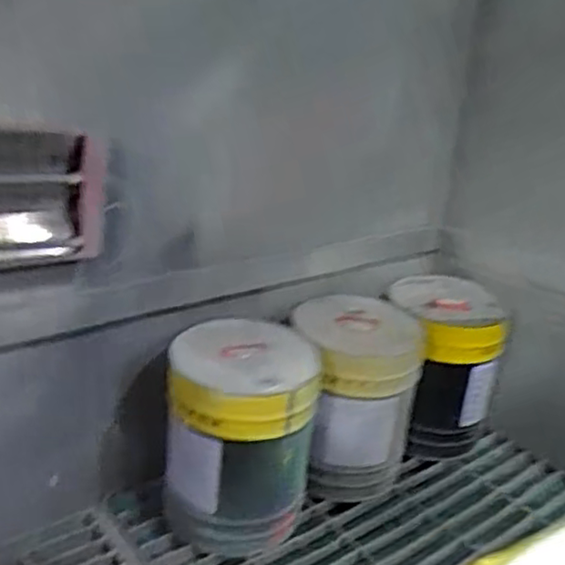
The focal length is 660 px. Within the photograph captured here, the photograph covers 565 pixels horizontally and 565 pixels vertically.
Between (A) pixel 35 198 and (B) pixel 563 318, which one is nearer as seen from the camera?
(A) pixel 35 198

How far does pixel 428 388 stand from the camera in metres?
1.793

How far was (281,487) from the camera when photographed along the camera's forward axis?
3.797 feet

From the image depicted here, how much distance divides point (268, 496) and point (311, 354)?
257mm

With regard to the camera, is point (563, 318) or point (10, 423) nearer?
point (10, 423)

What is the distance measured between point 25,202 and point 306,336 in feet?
1.852

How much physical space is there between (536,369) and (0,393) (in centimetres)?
117.4

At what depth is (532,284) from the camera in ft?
5.017

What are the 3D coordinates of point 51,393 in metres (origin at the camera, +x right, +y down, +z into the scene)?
(-0.418, 0.200, 1.188)

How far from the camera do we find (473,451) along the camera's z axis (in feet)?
5.032

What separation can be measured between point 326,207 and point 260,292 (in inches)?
8.62

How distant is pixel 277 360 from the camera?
3.773 ft

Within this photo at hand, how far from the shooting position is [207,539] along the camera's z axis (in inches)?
45.39

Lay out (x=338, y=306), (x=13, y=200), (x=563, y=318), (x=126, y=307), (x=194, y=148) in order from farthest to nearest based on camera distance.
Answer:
1. (x=563, y=318)
2. (x=338, y=306)
3. (x=126, y=307)
4. (x=194, y=148)
5. (x=13, y=200)

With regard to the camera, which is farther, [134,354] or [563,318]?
[563,318]

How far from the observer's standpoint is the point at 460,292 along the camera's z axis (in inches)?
60.72

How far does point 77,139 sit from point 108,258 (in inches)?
9.18

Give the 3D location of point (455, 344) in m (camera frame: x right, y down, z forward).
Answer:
(0.348, 0.124, 1.332)

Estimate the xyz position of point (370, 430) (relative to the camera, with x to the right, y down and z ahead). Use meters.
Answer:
(0.185, 0.311, 1.382)

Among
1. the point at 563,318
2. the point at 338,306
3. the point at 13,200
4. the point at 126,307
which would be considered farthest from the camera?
the point at 563,318

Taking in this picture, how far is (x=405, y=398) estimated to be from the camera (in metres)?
1.310

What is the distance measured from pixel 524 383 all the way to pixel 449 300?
0.950ft

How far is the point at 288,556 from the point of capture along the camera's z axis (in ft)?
3.919
